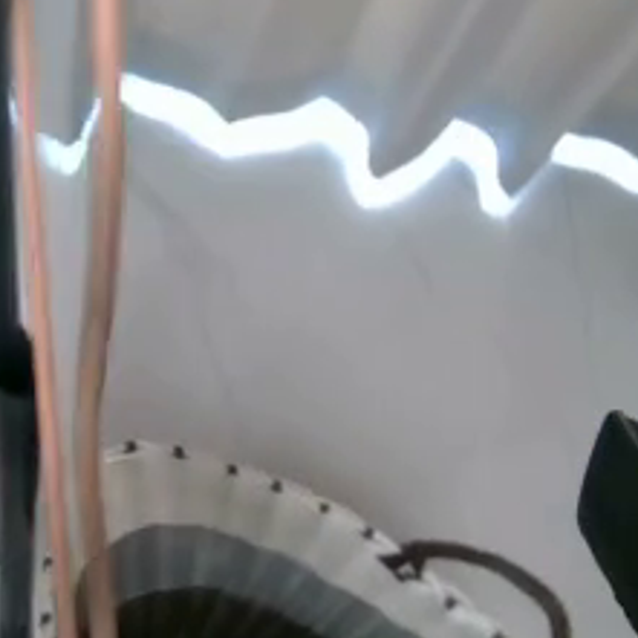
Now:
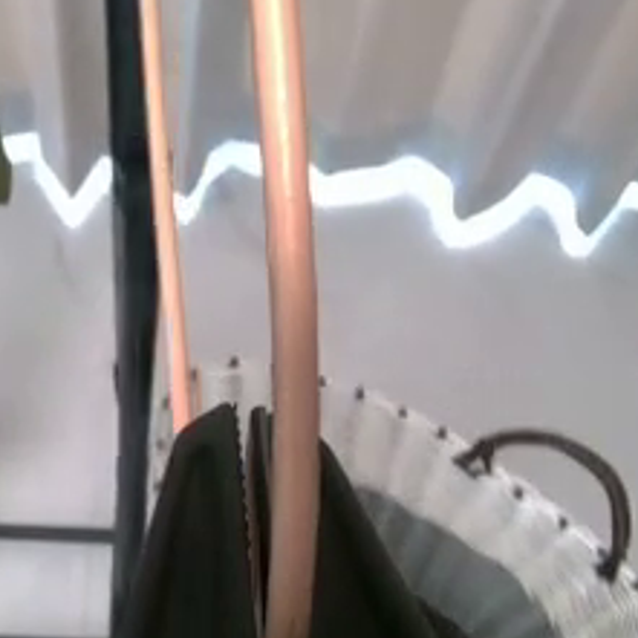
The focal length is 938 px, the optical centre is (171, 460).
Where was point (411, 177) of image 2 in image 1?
[323, 124]
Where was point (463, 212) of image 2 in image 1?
[378, 169]
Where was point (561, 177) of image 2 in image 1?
[485, 125]
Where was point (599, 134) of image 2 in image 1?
[527, 86]
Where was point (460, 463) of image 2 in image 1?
[387, 563]
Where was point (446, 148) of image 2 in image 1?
[362, 100]
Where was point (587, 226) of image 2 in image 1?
[510, 186]
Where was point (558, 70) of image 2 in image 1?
[493, 23]
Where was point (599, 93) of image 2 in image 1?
[533, 47]
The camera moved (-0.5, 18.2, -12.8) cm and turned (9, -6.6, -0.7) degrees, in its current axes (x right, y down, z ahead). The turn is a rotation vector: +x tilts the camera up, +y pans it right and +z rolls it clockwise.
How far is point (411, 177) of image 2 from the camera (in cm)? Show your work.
Match in image 1: (323, 124)
Lens distortion: small
Corrected for the turn = (323, 124) rotated by (-9, 6.6, 0.7) degrees = (431, 279)
Parallax in y = 279 - 177 = 102 px
Pixels from centre = 279 - 460 = -181 px
Depth = (focal length × move down - pixels from centre × move ahead) / parallax = (938 × 18.2 - (-181) × (-12.8)) / 102 = (17071.6 - 2316.8) / 102 = 14754.8 / 102 = 144.7 cm
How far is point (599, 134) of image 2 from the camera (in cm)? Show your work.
Match in image 1: (527, 86)
Lens distortion: small
Corrected for the turn = (527, 86) rotated by (-9, 6.6, 0.7) degrees = (639, 239)
Parallax in y = 239 - 134 = 105 px
Pixels from centre = 239 - 460 = -221 px
Depth = (focal length × move down - pixels from centre × move ahead) / parallax = (938 × 18.2 - (-221) × (-12.8)) / 105 = (17071.6 - 2828.8) / 105 = 14242.8 / 105 = 135.6 cm
